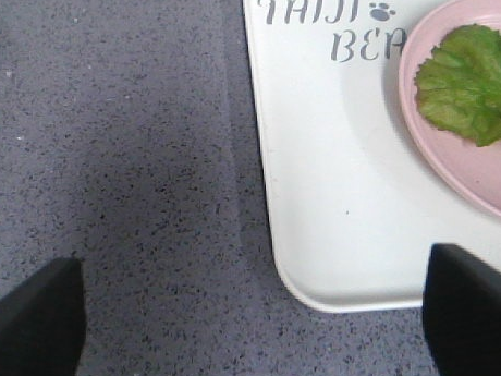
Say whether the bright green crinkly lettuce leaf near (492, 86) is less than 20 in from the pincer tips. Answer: Yep.
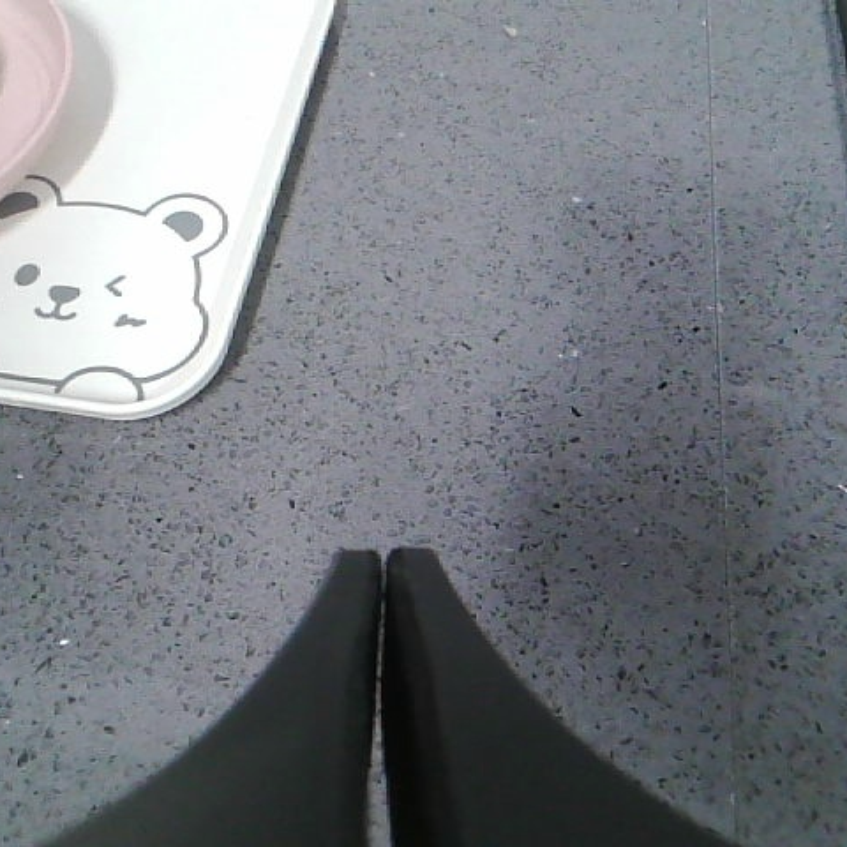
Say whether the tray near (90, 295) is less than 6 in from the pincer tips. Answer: Nope.
